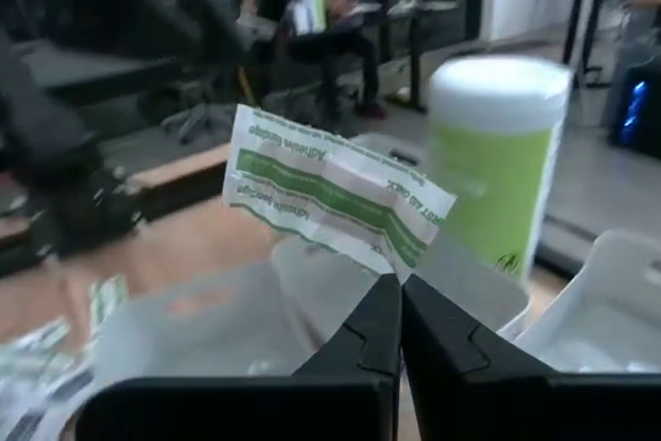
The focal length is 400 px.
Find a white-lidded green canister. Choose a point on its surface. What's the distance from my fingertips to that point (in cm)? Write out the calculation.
Where the fingertips would meet: at (404, 287), depth ≈ 10.9 cm
White-lidded green canister: at (498, 93), depth ≈ 27.8 cm
Forward = object depth - fingertip depth = 27.8 - 10.9 = 16.9 cm
Right of the fingertips ≈ 8.3 cm
Down from the fingertips ≈ -10.7 cm
Straight-line distance = √(forward² + right² + down²) = √(16.9² + 8.3² + (-10.7)²) = 21.7 cm
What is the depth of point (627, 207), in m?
1.993
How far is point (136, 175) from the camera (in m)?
0.688
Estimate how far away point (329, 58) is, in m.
2.786
